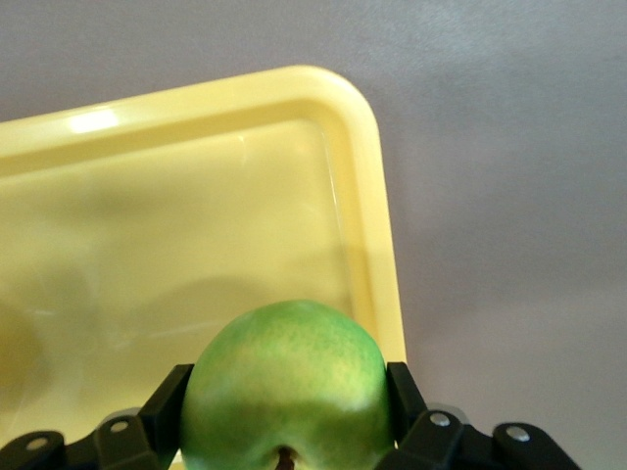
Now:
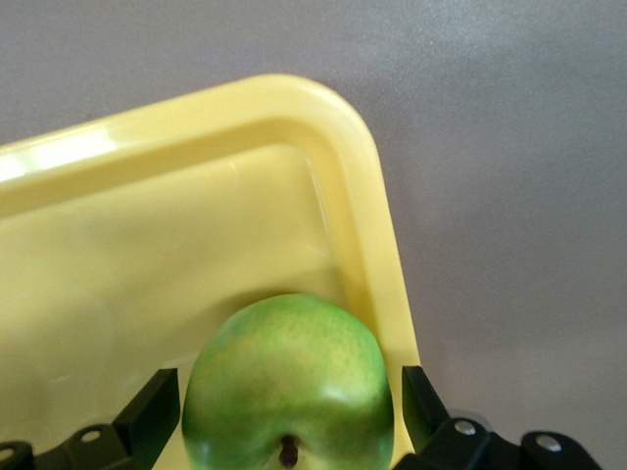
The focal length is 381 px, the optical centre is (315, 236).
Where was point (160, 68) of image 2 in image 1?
[212, 52]
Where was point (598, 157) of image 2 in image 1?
[551, 149]
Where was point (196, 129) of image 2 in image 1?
[243, 103]
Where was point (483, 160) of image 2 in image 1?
[461, 145]
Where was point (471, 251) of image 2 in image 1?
[446, 218]
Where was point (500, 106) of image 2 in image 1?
[477, 103]
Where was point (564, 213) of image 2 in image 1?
[522, 193]
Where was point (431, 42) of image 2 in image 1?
[426, 48]
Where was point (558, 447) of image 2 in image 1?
on the gripper
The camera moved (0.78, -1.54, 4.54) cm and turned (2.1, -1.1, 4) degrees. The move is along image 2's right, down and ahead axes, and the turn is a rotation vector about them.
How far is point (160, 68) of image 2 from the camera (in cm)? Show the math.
Match in image 1: (212, 52)
Lens distortion: small
Corrected for the turn = (212, 52) rotated by (-2.1, 1.1, -4) degrees = (210, 77)
Shift in x = 210 - 160 = 50 px
Pixels from centre = 210 - 315 = -105 px
Depth = (focal length × move right - pixels from centre × move ahead) / shift = (381 × 0.78 - (-105) × 4.54) / 50 = (297.18 - (-476.7)) / 50 = 773.88 / 50 = 15.5 cm
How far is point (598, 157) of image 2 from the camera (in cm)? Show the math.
Match in image 1: (551, 149)
Lens distortion: small
Corrected for the turn = (551, 149) rotated by (-2.1, 1.1, -4) degrees = (553, 146)
Shift in x = 553 - 598 = -45 px
Pixels from centre = 553 - 315 = 238 px
Depth = (focal length × move right - pixels from centre × move ahead) / shift = (381 × 0.78 - 238 × 4.54) / (-45) = (297.18 - 1080.52) / (-45) = -783.34 / (-45) = 17.4 cm
